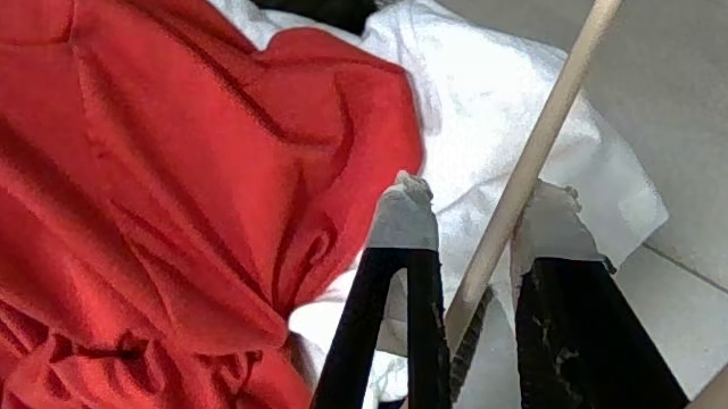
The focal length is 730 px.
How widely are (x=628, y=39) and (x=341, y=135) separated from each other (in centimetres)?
44.0

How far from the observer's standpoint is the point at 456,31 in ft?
1.078

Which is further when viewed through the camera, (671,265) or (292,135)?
(671,265)

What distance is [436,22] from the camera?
1.089ft

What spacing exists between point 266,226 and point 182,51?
3.00 inches

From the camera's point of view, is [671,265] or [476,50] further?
[671,265]

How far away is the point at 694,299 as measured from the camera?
631 mm

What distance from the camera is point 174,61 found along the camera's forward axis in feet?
0.982

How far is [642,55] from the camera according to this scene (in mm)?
650

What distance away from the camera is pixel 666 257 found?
639 millimetres

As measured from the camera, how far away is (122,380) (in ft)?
0.959

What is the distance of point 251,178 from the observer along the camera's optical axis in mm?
297

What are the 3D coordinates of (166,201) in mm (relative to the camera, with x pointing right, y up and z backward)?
(-76, 1, -294)

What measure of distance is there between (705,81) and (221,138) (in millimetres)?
497

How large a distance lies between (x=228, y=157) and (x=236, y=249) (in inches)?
1.44

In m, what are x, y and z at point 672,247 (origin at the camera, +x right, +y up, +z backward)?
(0.273, -0.038, -0.638)

